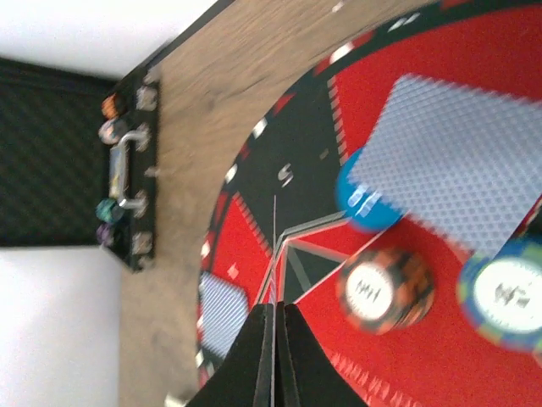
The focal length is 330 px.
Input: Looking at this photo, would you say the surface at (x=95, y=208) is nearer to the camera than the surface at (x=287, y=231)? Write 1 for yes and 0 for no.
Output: 0
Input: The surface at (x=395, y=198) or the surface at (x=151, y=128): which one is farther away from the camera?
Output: the surface at (x=151, y=128)
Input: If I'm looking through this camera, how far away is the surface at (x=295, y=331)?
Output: 7.4 centimetres
